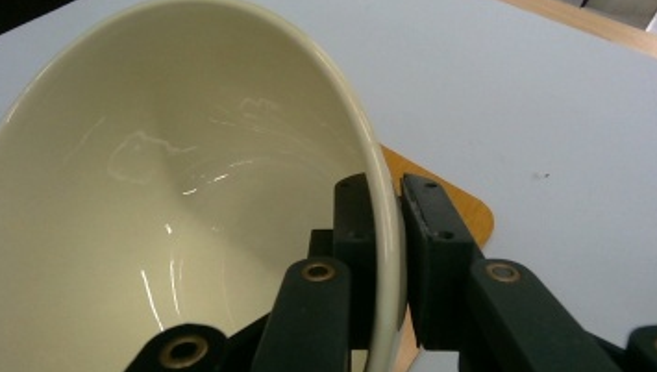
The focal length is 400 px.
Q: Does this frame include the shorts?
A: no
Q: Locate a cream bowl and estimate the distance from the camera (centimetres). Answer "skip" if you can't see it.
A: (171,213), 17.8 centimetres
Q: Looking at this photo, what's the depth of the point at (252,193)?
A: 17.5 centimetres
